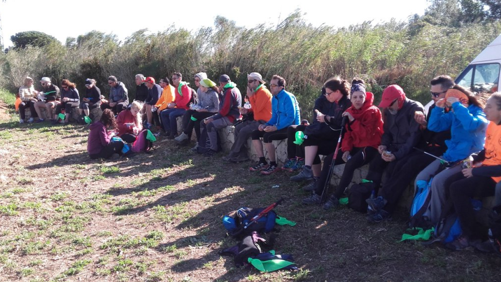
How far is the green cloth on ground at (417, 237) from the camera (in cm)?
428.9
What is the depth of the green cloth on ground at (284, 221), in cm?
502.3
